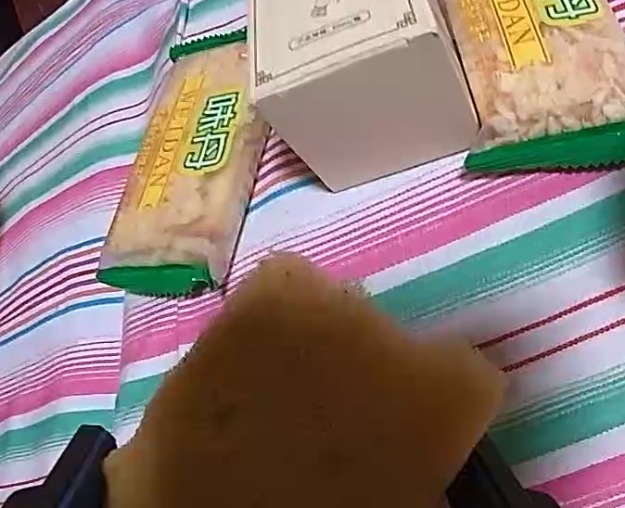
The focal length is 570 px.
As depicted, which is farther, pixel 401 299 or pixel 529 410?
pixel 401 299

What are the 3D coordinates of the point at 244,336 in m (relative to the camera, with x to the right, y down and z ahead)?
(-0.013, 0.016, 0.109)

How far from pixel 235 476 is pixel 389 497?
28 millimetres

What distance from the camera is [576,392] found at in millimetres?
122

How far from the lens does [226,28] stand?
242 mm

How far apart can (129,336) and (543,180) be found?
0.149 metres

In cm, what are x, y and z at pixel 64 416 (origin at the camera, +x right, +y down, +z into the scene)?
(-9.8, 6.4, 20.5)

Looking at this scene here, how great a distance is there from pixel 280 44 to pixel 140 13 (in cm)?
20.3

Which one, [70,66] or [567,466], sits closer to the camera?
[567,466]

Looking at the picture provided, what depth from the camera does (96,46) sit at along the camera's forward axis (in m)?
0.315

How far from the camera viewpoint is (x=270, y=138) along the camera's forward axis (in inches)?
7.85

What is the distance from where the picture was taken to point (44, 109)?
1.055ft

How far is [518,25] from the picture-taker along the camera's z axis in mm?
148

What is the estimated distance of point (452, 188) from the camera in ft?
0.525

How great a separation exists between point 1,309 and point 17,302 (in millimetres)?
16

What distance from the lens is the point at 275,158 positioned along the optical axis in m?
0.195

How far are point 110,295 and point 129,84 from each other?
0.396 ft

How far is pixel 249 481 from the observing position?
9.6 centimetres

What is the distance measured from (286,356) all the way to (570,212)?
0.086m

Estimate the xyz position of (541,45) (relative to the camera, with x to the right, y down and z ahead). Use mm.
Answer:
(63, -58, 142)

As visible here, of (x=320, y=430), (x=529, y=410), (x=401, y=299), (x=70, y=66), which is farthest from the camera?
(x=70, y=66)

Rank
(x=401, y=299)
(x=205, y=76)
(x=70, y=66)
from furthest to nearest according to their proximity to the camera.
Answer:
(x=70, y=66) > (x=205, y=76) > (x=401, y=299)

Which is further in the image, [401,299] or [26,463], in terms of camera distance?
[26,463]
